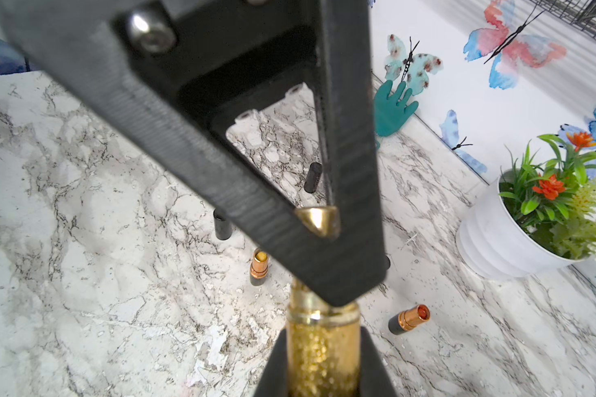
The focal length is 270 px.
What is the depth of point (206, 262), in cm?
32.2
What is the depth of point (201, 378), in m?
0.262
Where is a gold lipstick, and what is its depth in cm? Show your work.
Pixel: (322, 362)
Edges: (287, 357), (360, 356)
Span in pixels = sqrt((360 - 287)**2 + (357 - 356)**2) = 73 px
Real span ~ 1.9 cm
Distance from the camera = focal length * real span / span in pixels = 270 * 1.9 / 73 = 7.0 cm
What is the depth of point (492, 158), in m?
0.544
